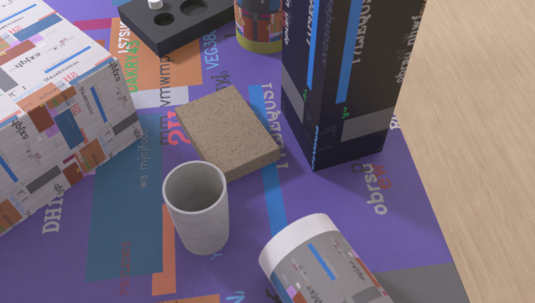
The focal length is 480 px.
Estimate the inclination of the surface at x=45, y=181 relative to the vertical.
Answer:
0°
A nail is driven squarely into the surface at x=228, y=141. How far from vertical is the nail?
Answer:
0°
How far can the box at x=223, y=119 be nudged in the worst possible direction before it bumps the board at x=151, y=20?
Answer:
3 in
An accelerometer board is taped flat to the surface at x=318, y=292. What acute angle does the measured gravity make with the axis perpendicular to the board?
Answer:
28°
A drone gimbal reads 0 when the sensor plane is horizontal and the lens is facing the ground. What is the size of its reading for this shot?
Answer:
38°
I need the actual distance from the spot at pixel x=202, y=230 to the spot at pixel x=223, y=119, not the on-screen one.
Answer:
5 in
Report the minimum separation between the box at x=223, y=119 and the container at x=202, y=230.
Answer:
1 in
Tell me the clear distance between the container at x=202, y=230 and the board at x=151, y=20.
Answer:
7 in
